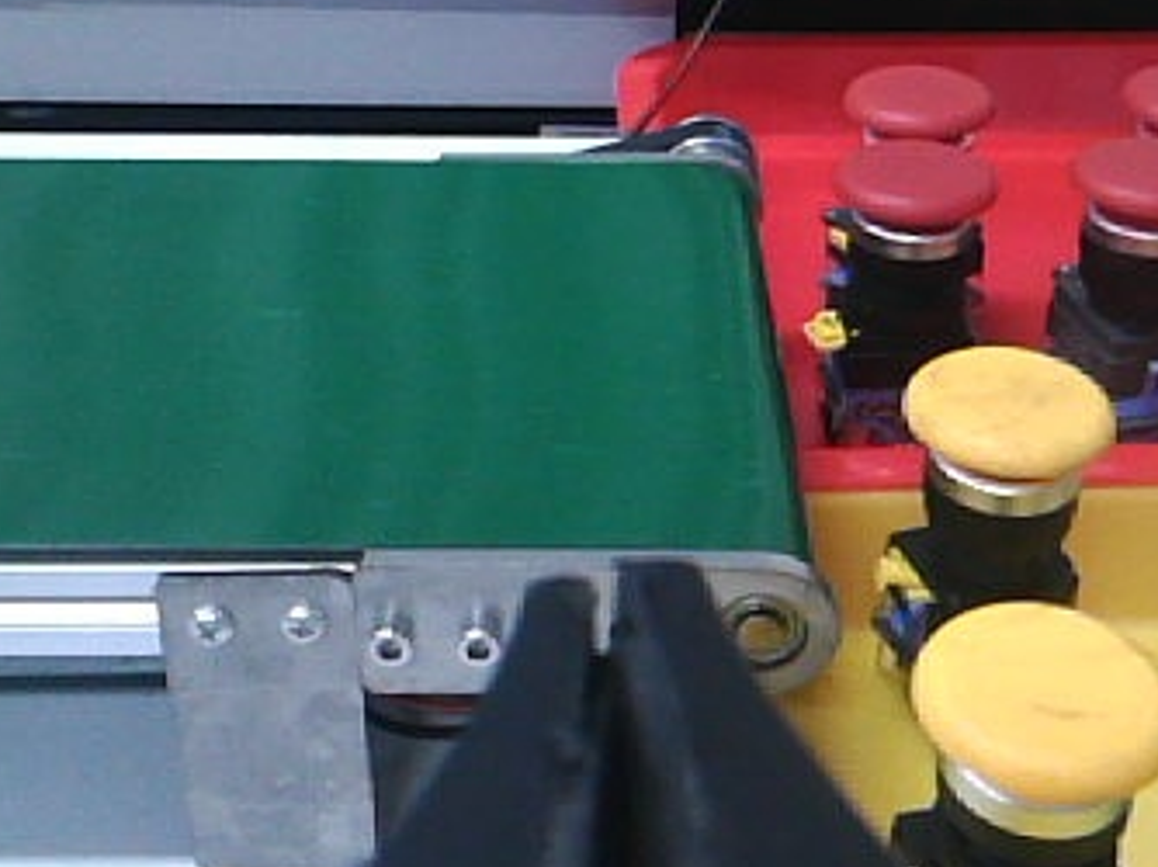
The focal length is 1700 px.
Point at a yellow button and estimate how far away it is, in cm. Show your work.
Position in the image: (1031, 691)
Endpoints: (933, 633), (1156, 772)
Size in the image = √((1156 − 933)² + (772 − 633)²) = 263 px
True size ≈ 3.7 cm
Distance = focal length × true size ÷ size in the image = 1700 × 3.7 ÷ 263 = 23.9 cm
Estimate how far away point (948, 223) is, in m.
0.39
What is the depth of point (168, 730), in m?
0.35
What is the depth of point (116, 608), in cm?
29.1
